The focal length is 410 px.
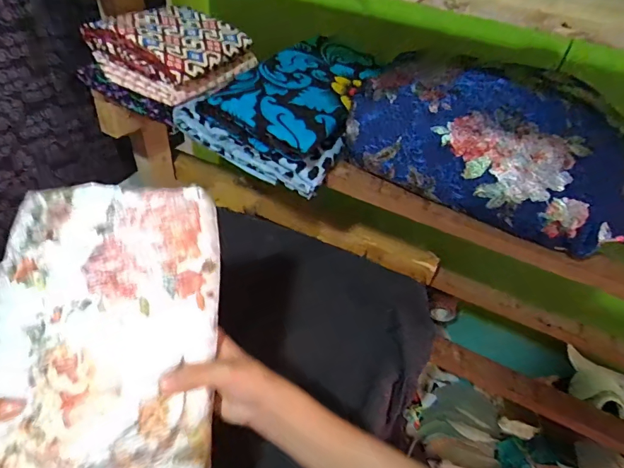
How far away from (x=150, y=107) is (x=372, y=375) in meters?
0.47

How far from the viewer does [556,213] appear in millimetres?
405

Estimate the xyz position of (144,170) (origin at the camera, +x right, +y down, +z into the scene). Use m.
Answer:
(-0.320, -0.123, 0.777)

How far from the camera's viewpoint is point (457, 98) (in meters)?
0.44

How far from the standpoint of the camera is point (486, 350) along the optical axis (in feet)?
3.20

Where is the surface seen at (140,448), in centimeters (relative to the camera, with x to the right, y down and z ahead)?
(-13.1, 16.3, 31.4)

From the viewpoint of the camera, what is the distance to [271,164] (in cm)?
48.3

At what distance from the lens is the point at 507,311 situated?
68.6 centimetres

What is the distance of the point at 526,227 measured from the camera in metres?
0.43

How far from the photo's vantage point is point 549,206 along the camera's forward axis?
40.8 cm

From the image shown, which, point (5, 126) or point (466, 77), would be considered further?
point (5, 126)

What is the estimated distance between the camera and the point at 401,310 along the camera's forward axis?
592 millimetres

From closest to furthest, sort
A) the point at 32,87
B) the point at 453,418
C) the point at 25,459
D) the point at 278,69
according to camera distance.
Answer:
the point at 25,459
the point at 278,69
the point at 32,87
the point at 453,418

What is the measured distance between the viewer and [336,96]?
52.7 cm

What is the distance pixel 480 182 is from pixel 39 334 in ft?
1.40

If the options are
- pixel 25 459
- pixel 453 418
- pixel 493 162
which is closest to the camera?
pixel 25 459

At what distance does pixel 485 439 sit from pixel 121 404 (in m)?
0.63

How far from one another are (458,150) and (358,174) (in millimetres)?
125

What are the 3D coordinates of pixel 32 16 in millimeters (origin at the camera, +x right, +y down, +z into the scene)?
(-387, -301, 556)

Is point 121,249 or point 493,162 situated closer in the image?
point 121,249

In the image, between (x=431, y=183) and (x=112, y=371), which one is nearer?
(x=112, y=371)

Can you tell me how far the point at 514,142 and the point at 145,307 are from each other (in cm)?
37.8

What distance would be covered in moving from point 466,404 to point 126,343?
64.3 centimetres
